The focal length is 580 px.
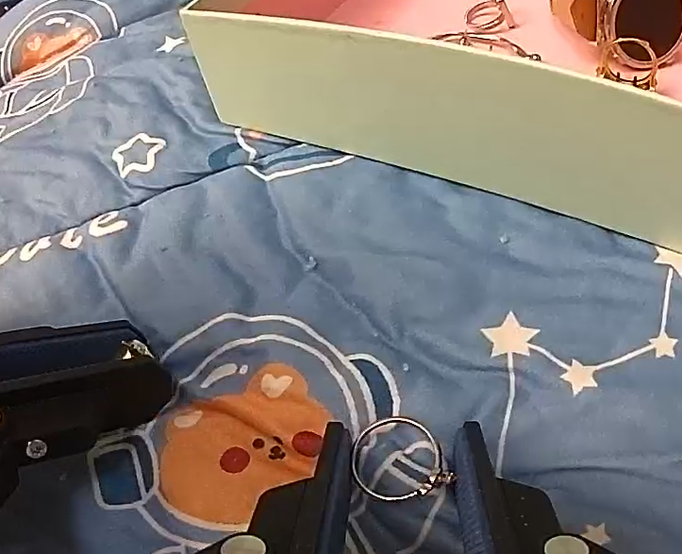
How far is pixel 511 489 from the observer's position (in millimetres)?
95

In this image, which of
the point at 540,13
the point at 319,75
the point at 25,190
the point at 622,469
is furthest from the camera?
the point at 540,13

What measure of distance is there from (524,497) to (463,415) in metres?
0.036

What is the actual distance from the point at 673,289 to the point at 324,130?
0.383ft

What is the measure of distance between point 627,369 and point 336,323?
7.4 cm

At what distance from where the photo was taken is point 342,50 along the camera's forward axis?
15.3 centimetres

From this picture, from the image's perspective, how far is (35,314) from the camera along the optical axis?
0.164 m

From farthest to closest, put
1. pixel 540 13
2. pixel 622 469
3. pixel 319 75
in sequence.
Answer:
pixel 540 13, pixel 319 75, pixel 622 469

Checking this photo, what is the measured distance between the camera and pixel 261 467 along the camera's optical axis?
128 mm

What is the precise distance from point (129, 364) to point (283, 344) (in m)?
0.040

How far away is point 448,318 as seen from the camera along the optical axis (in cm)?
14.5

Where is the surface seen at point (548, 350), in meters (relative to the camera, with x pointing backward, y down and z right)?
(-0.134, 0.018, 0.050)

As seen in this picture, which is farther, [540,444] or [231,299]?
[231,299]

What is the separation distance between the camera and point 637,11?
17.8cm

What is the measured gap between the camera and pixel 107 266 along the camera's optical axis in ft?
0.573

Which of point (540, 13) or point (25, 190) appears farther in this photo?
point (540, 13)

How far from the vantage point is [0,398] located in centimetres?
11.0

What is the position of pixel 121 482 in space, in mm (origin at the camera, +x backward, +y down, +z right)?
(-128, 49, -54)

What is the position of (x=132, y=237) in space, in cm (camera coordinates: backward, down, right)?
(-18.1, -1.3, -6.8)

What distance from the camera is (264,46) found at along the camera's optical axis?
0.548ft

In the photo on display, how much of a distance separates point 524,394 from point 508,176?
0.064 meters

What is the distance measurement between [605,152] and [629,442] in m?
0.072

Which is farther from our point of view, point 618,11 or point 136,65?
point 136,65
